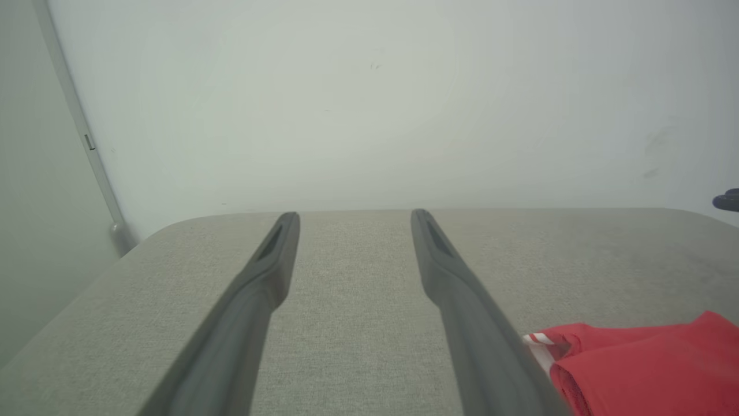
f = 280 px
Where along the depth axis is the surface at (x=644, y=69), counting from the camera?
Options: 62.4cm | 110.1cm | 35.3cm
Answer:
62.4cm
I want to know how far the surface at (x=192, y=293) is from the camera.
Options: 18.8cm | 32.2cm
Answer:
32.2cm
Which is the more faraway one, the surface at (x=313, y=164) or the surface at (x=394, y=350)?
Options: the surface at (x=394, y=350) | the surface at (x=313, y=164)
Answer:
the surface at (x=313, y=164)
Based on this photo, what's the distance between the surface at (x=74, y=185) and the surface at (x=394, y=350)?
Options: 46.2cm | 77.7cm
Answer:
77.7cm
